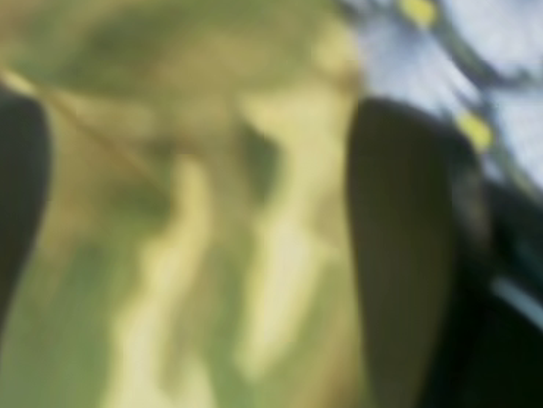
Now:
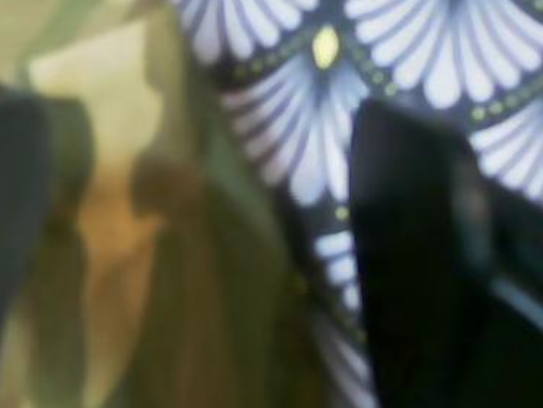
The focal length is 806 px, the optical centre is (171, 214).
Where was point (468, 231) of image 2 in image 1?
on the gripper
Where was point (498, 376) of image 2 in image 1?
on the gripper
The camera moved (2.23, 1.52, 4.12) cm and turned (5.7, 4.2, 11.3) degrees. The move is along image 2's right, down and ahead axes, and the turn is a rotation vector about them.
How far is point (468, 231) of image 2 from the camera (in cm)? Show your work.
In image 1: it moves with the camera, so can't triangulate
Depth by eye: about 7.9 cm
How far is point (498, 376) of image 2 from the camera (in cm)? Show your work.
In image 1: it moves with the camera, so can't triangulate
Depth by eye: about 8.0 cm
